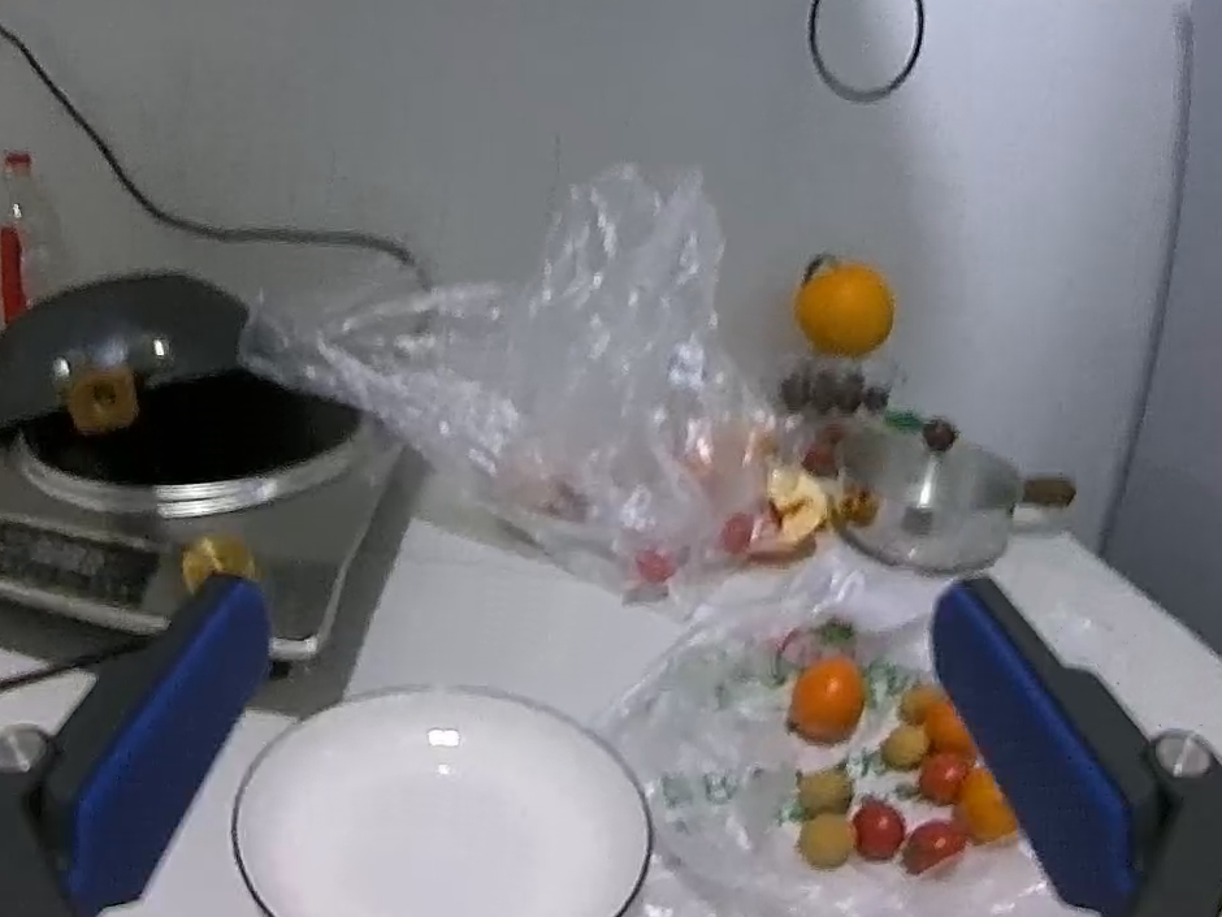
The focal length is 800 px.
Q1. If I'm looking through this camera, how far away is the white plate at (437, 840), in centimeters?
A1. About 30.3 centimeters.

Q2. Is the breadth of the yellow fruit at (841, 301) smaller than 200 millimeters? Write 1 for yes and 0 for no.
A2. 1

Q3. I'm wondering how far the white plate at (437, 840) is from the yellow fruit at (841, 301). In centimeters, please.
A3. About 58.2 centimeters.

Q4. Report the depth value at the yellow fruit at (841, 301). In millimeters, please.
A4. About 722 millimeters.

